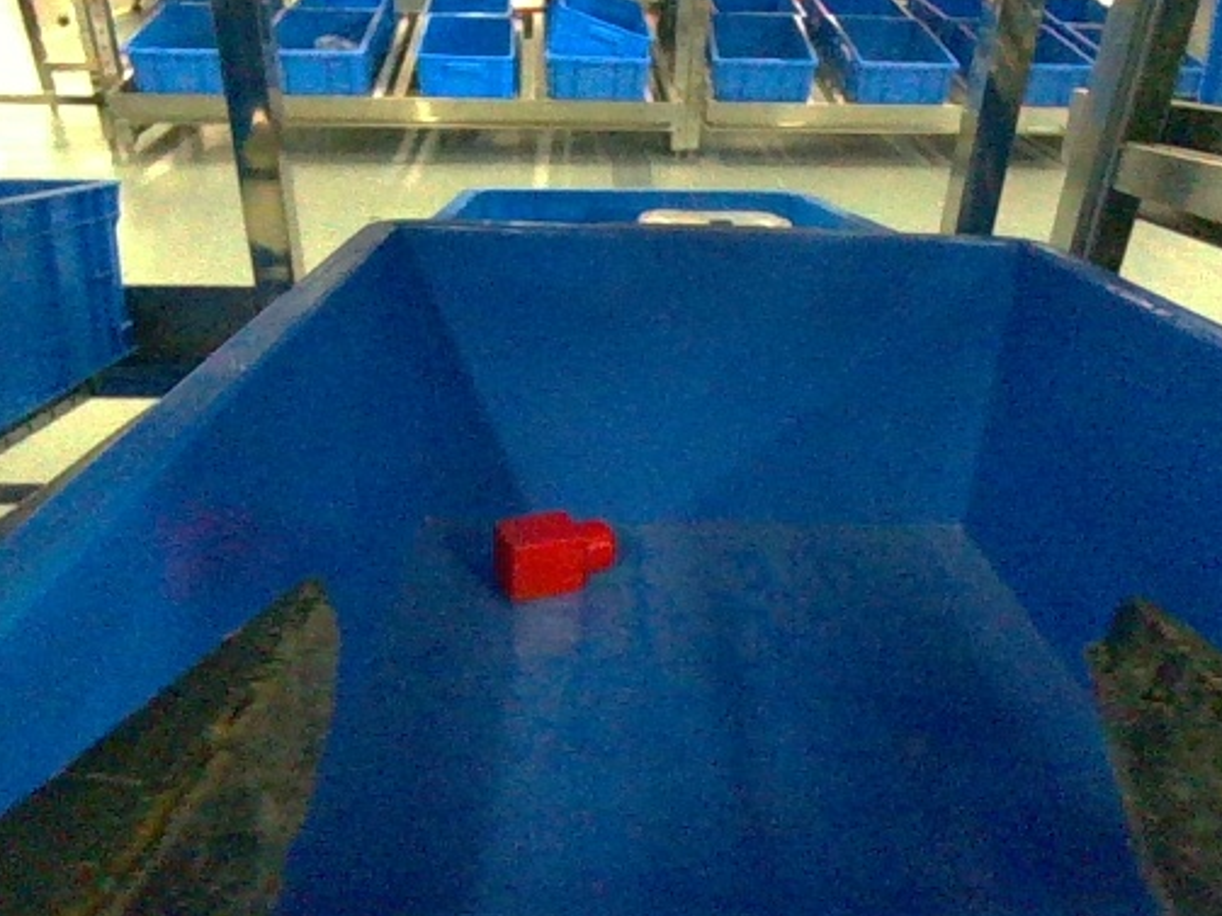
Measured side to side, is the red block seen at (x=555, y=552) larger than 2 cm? yes
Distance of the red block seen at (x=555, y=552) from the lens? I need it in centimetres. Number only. 47.7
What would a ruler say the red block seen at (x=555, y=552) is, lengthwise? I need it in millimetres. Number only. 61
